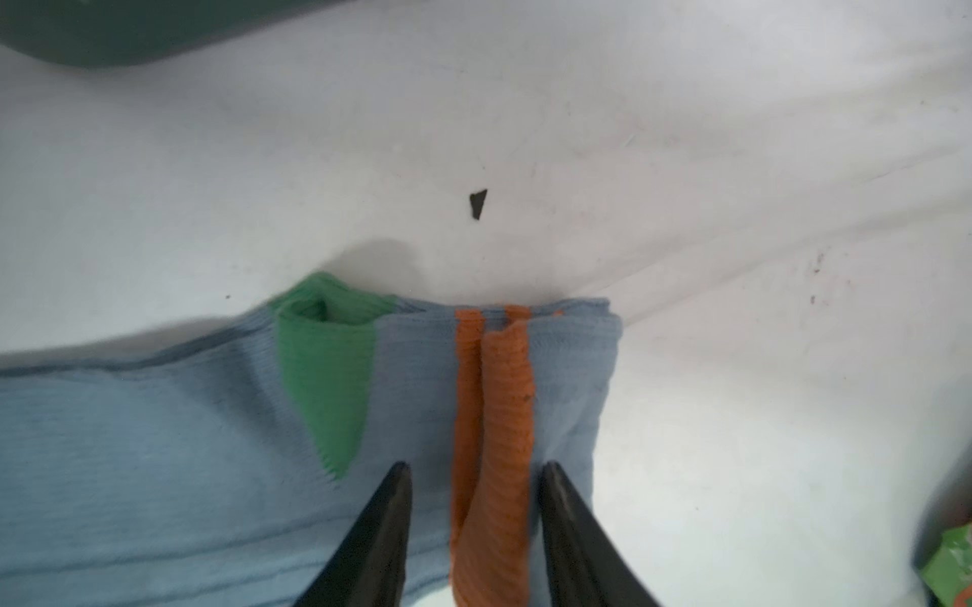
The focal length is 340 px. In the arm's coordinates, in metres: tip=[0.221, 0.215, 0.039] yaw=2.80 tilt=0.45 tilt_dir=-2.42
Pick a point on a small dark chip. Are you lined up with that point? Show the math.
Small dark chip: pixel (477, 199)
Spot straight below the gripper: (457, 448)
Offset right in the picture ≈ 0.009 m
Offset up in the picture ≈ 0.077 m
Picture right, in the arm's axes = (cos(yaw), sin(yaw)) = (cos(2.80), sin(2.80)) = (-0.942, 0.335)
Picture up, in the arm's axes = (-sin(yaw), cos(yaw)) = (-0.335, -0.942)
Move = offset right × picture right + offset up × picture up = 0.009 × (-0.942, 0.335) + 0.077 × (-0.335, -0.942) = (-0.034, -0.070) m
Goal = tip + move = (0.221, 0.215) + (-0.034, -0.070) = (0.187, 0.145) m
Length of the move = √((-0.034)² + (-0.070)²) = 0.078 m
Lined up (within 0.02 m)? 0.078 ≥ 0.02, so no
